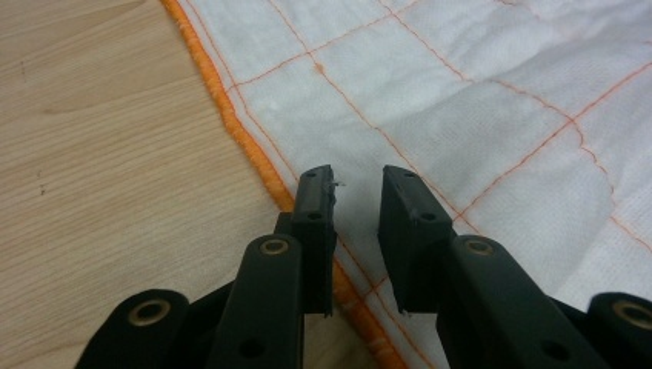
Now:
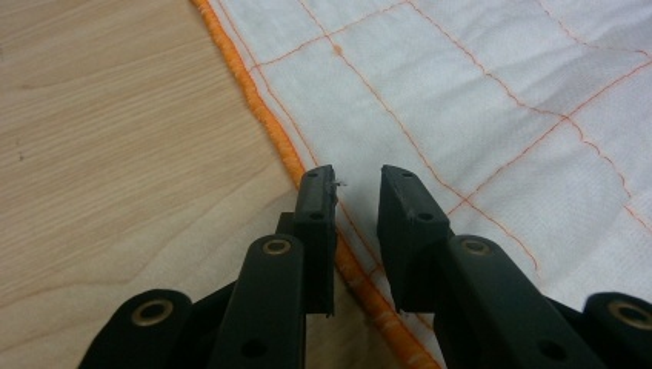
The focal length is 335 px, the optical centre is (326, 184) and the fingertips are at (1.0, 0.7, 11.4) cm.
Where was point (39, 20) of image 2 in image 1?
[63, 37]
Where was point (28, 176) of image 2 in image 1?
[49, 213]
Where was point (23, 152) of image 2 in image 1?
[45, 186]
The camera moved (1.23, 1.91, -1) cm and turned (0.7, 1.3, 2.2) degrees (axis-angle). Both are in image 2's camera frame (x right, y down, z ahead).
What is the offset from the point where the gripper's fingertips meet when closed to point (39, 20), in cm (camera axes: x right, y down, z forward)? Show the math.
Same point in image 1: (63, 37)
Lens distortion: small
Corrected for the turn = (63, 37) rotated by (-0.7, -1.3, -2.2) degrees = (46, 50)
Parallax in y = 50 − 20 = 30 px
Pixels from centre = 50 − 184 = -134 px
Depth = (focal length × move down − pixels from centre × move ahead) / parallax = (335 × 1.91 − (-134) × (-1)) / 30 = (639.85 − 134) / 30 = 505.85 / 30 = 16.9 cm
Right of the camera ≈ -14.6 cm
Down from the camera ≈ -8.4 cm
Offset = (right, down, depth) − fingertips = (-14.6, -8.4, 16.9) − (1.0, 0.7, 11.4) = (-15.6, -9.1, 5.5) cm
Between the fingers? no
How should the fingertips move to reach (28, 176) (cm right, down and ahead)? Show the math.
Same point in image 1: (49, 213)
Lens distortion: small
Corrected for the turn = (49, 213) rotated by (-0.7, -1.3, -2.2) degrees = (37, 229)
Parallax in y = 229 − 176 = 53 px
Pixels from centre = 229 − 184 = 45 px
Depth = (focal length × move down − pixels from centre × move ahead) / parallax = (335 × 1.91 − 45 × (-1)) / 53 = (639.85 − (-45)) / 53 = 684.85 / 53 = 12.9 cm
Right of the camera = (x − centre x) × depth / focal length = (28 − 326) × 12.9 / 335 = -11.5 cm
Down from the camera = (y − centre y) × depth / focal length = (176 − 184) × 12.9 / 335 = -0.3 cm
Offset = (right, down, depth) − fingertips = (-11.5, -0.3, 12.9) − (1.0, 0.7, 11.4) = (-12.5, -1.0, 1.5) cm
Between the fingers? no
